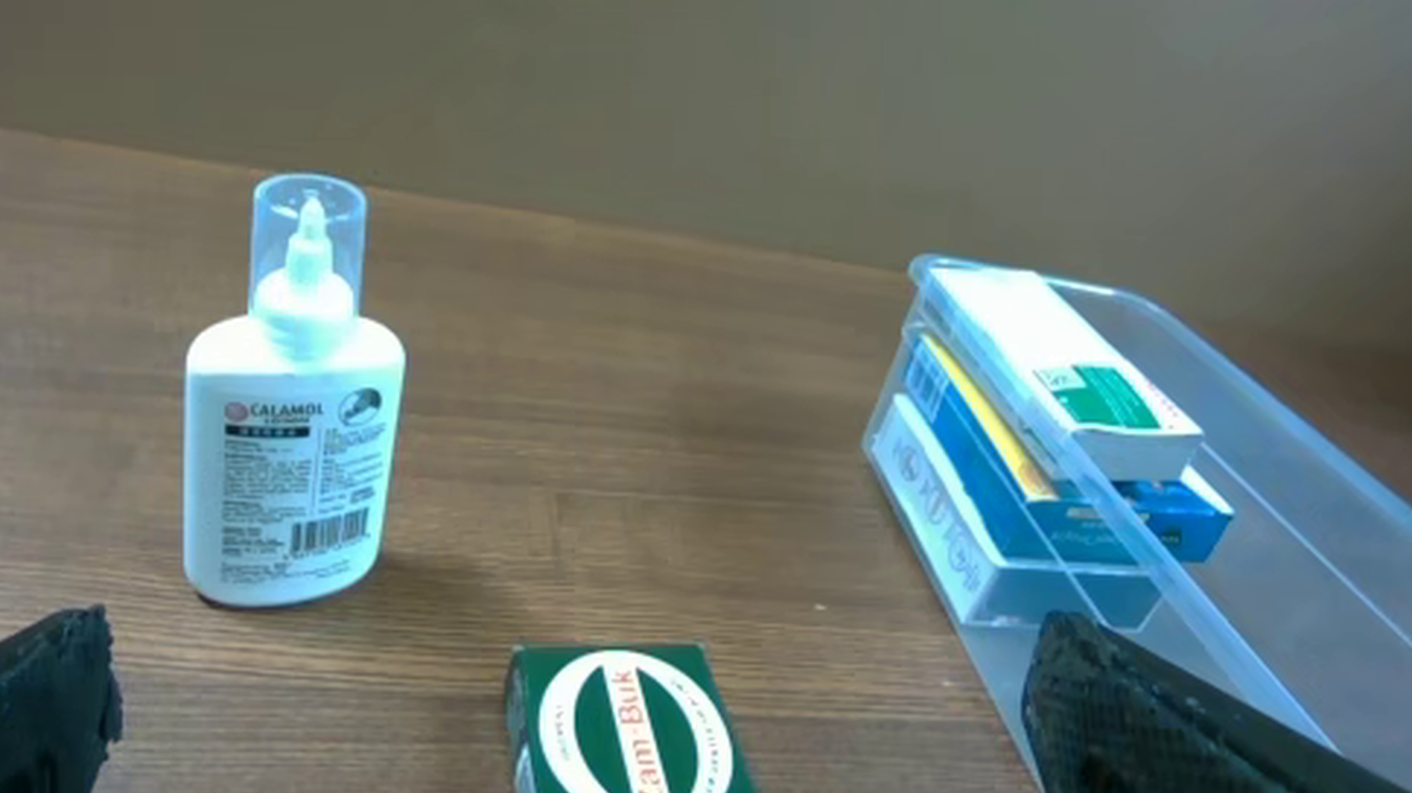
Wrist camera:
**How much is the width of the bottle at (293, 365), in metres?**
Best guess: 0.060 metres.

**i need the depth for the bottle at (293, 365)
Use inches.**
Around 10.3 inches.

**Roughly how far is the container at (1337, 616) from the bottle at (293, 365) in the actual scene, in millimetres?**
The distance is about 380 millimetres.

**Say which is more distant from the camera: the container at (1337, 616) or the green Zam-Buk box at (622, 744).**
The container is further away.

